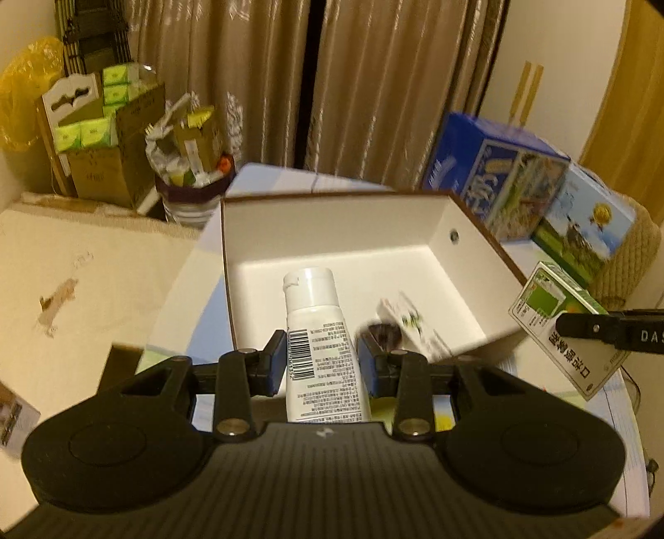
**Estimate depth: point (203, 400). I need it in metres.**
Approx. 0.285 metres

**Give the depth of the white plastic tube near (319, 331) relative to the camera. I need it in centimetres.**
Approx. 14.2 centimetres

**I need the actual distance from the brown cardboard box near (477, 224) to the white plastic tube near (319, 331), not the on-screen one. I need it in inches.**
Approx. 13.9 inches

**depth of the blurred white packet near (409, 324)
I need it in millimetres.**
Approx. 370 millimetres

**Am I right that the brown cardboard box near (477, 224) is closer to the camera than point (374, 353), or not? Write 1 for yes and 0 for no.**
0

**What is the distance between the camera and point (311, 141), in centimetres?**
Approx. 147.3 centimetres

